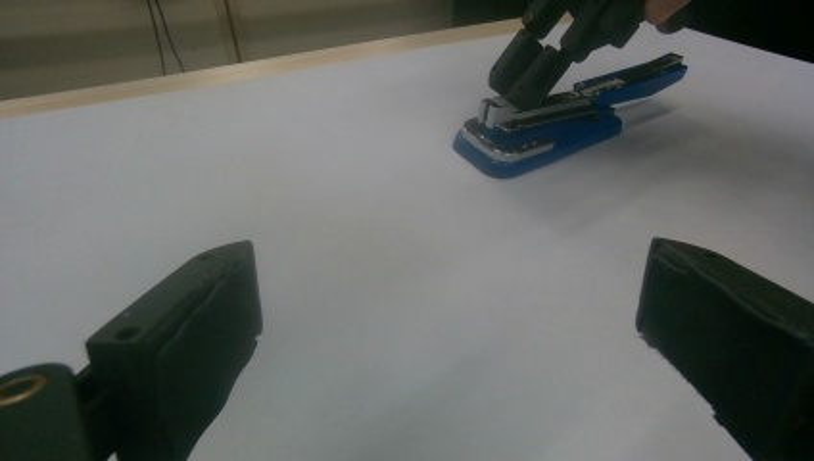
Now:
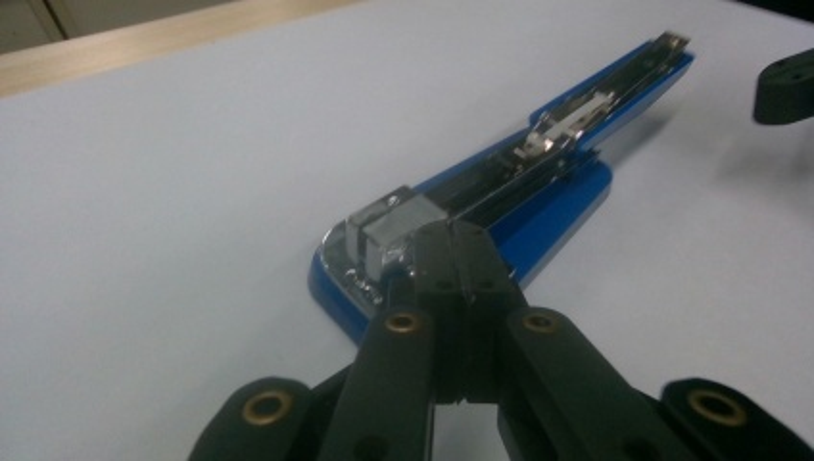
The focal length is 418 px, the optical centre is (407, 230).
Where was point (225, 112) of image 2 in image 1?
[405, 81]
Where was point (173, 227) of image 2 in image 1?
[387, 120]
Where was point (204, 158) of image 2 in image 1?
[397, 98]
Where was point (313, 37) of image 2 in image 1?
[452, 51]
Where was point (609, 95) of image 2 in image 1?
[623, 80]
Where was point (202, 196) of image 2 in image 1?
[399, 112]
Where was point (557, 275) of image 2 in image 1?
[578, 159]
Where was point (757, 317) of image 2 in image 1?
[687, 188]
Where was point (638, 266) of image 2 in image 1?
[625, 162]
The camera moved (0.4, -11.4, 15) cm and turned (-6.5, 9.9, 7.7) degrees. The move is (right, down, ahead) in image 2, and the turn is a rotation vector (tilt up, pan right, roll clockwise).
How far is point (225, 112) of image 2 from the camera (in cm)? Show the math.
In image 1: (405, 81)
Lens distortion: small
Corrected for the turn = (405, 81) rotated by (6.5, -9.9, -7.7) degrees = (305, 28)
Shift in y = 28 - 112 = -84 px
Pixels from centre = 28 - 230 = -202 px
Depth = (focal length × move down - pixels from centre × move ahead) / shift = (418 × (-11.4) - (-202) × 15) / (-84) = (-4765.2 - (-3030)) / (-84) = -1735.2 / (-84) = 20.7 cm
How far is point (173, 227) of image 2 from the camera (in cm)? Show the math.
In image 1: (387, 120)
Lens distortion: small
Corrected for the turn = (387, 120) rotated by (6.5, -9.9, -7.7) degrees = (292, 73)
Shift in y = 73 - 227 = -154 px
Pixels from centre = 73 - 230 = -157 px
Depth = (focal length × move down - pixels from centre × move ahead) / shift = (418 × (-11.4) - (-157) × 15) / (-154) = (-4765.2 - (-2355)) / (-154) = -2410.2 / (-154) = 15.7 cm
